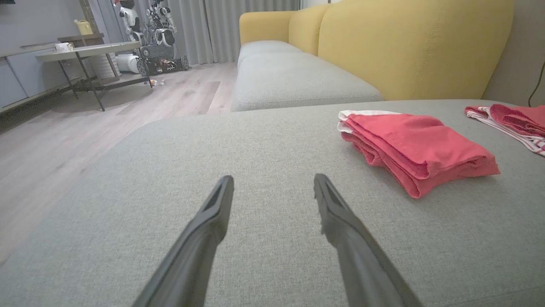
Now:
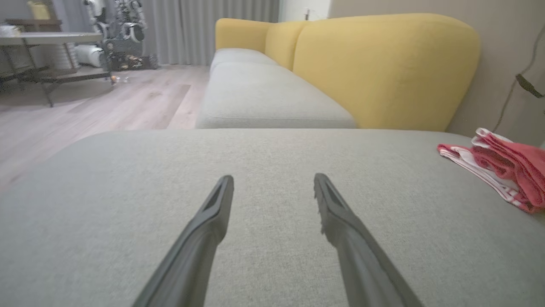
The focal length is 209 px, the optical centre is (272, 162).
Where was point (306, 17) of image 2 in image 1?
[329, 1]
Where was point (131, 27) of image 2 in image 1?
[162, 33]
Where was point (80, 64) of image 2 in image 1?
[120, 72]
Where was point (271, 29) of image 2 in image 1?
[293, 17]
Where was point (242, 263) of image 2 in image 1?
[283, 196]
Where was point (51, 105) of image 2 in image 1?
[103, 109]
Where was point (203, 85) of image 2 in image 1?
[232, 79]
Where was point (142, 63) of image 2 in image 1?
[175, 65]
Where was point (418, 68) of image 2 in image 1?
[445, 35]
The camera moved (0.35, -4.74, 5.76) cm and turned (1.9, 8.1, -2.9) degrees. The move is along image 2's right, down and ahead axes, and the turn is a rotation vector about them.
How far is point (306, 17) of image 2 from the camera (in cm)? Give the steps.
Same point in image 1: (329, 1)
Lens distortion: small
Corrected for the turn = (329, 1) rotated by (-1.9, -8.1, 2.9) degrees = (305, 18)
Parallax in x = 305 - 306 = -1 px, too small to triangulate
Depth ≈ 211.0 cm
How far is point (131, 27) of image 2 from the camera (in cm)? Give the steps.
Same point in image 1: (162, 33)
Lens distortion: too large to triangulate
Depth ≈ 261.7 cm
